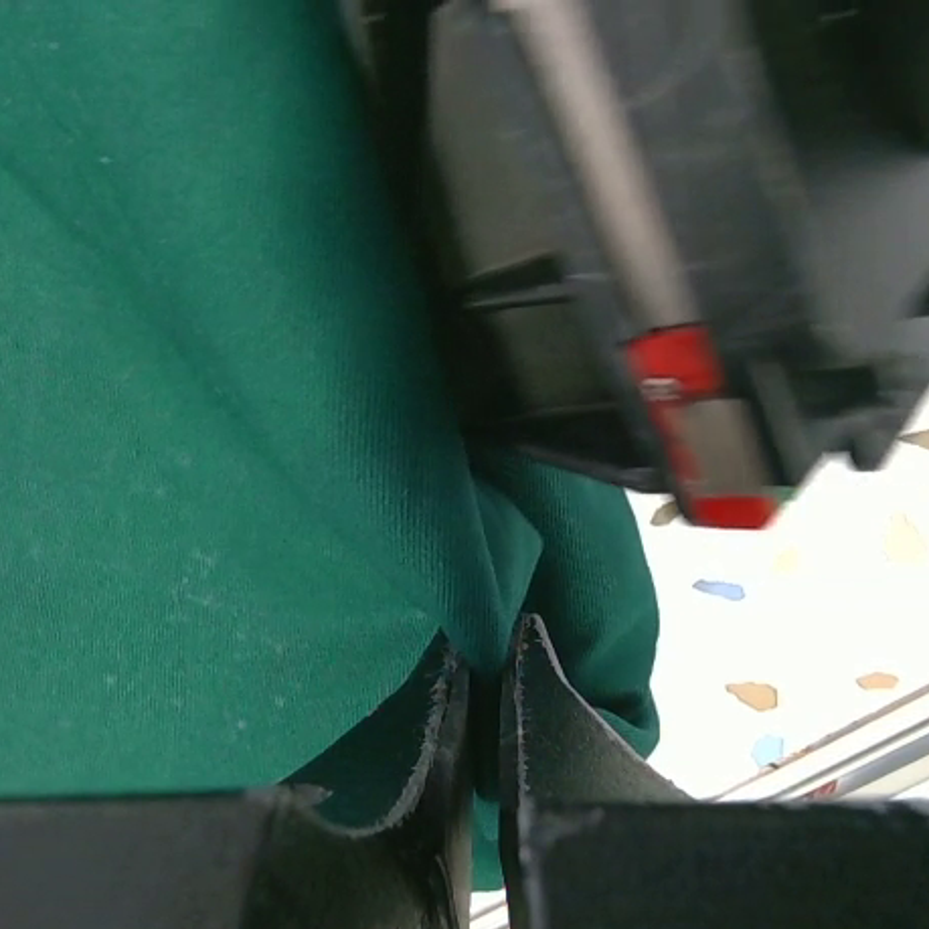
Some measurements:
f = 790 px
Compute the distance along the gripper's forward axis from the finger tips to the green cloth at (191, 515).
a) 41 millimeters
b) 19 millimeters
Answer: b) 19 millimeters
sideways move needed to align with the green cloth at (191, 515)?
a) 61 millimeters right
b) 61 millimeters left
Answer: b) 61 millimeters left
